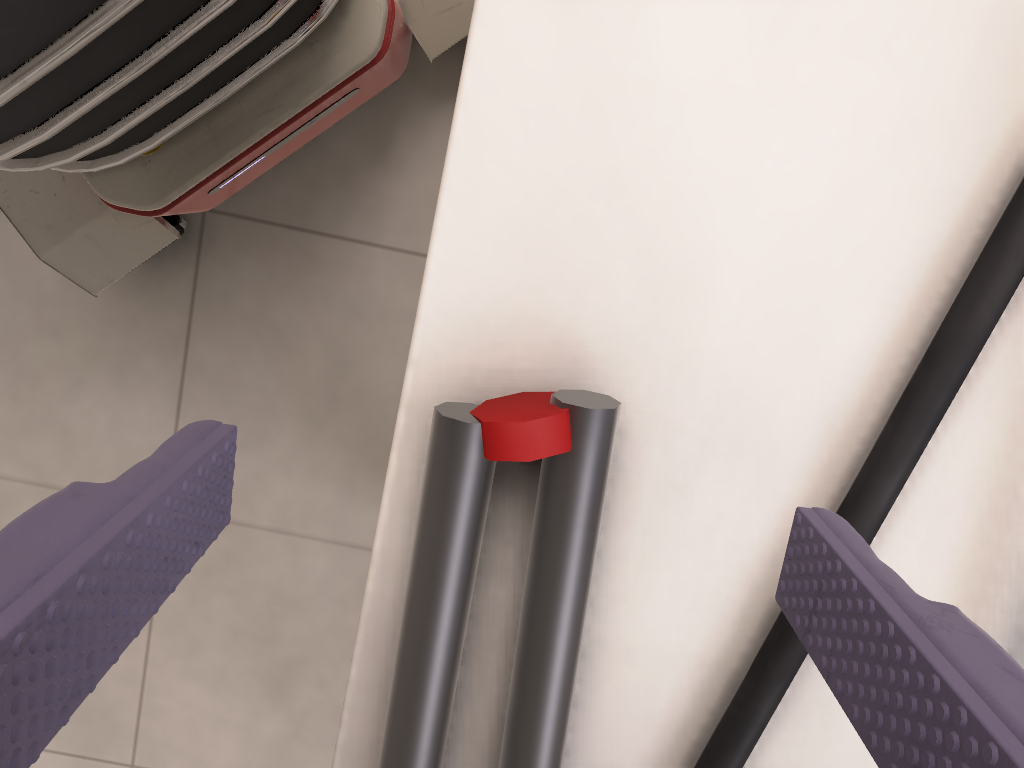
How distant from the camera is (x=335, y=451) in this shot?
101.7 centimetres

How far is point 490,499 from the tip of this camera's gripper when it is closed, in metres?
0.041

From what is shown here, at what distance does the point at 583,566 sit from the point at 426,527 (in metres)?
0.042

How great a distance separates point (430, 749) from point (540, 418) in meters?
0.100

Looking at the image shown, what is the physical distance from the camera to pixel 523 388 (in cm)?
24.0

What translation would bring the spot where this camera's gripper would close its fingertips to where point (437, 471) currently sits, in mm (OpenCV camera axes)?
(-19, -8, 17)

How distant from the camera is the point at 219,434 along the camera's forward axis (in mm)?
193

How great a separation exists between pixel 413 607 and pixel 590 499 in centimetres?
5.5

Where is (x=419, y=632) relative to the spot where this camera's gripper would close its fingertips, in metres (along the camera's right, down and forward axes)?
(-0.024, 0.035, 0.027)

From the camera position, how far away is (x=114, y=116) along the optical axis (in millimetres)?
603

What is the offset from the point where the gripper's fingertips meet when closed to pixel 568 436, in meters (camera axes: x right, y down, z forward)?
(0.014, -0.017, 0.012)

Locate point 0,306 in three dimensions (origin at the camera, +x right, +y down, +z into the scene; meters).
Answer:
(-0.564, -0.085, 0.981)

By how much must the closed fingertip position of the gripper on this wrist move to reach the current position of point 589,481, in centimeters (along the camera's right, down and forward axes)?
(1.9, -0.6, 1.7)

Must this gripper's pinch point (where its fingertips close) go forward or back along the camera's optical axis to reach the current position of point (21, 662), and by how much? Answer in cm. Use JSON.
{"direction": "back", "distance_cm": 9.2}

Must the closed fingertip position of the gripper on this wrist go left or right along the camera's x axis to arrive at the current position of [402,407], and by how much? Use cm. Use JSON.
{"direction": "left", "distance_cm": 3.0}

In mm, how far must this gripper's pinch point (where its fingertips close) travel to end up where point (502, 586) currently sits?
54

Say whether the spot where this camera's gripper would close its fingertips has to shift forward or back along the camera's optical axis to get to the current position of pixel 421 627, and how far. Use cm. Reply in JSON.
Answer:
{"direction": "forward", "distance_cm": 2.7}

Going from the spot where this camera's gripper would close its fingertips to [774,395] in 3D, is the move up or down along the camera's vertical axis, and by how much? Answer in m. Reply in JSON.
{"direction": "up", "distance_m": 0.027}

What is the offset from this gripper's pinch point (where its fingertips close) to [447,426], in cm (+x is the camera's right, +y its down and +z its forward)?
(-1.6, -2.0, 1.4)

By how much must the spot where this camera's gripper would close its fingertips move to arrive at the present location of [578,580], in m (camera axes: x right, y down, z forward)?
(0.017, 0.021, 0.024)
